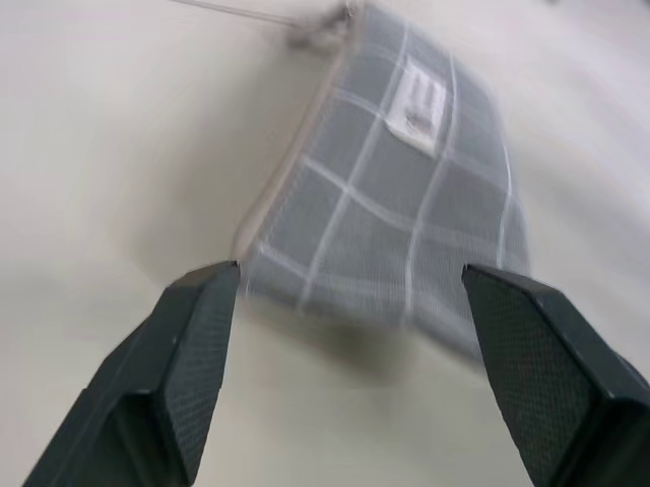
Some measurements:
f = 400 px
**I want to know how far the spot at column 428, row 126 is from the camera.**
0.199 meters

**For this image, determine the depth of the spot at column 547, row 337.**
0.067 meters

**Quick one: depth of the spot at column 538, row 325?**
0.070 meters

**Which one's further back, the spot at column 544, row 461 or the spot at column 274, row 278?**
The spot at column 274, row 278

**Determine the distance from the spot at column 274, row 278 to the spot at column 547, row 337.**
0.093 meters

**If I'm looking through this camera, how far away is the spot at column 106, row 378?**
0.060 meters

